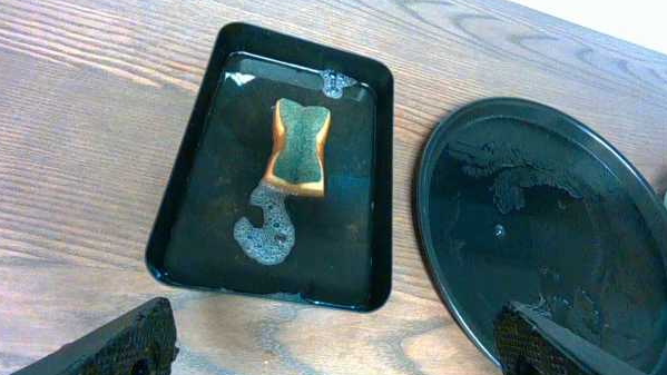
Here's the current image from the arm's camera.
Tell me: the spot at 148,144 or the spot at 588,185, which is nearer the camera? spot at 148,144
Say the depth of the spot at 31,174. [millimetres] 291
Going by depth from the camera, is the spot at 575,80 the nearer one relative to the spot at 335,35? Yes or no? no
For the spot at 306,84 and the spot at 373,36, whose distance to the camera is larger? spot at 373,36
